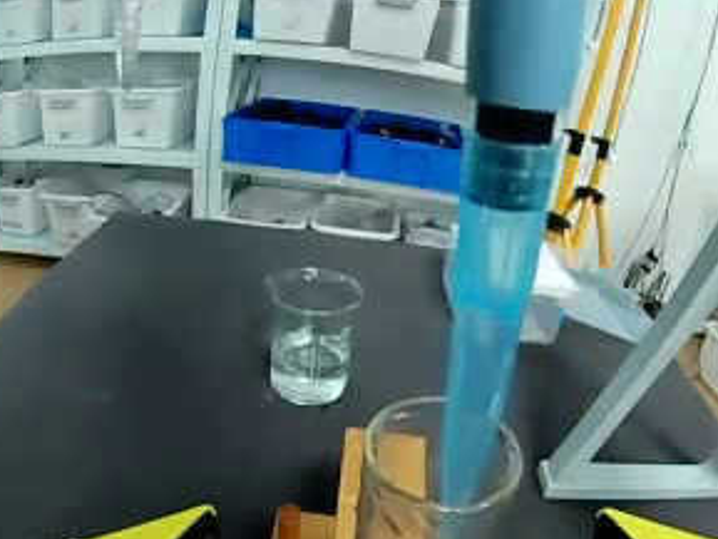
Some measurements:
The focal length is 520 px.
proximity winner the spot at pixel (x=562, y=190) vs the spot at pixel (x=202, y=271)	spot at pixel (x=202, y=271)
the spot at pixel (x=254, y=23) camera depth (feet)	5.1
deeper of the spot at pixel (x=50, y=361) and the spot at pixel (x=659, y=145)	spot at pixel (x=659, y=145)
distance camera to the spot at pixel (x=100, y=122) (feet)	6.0
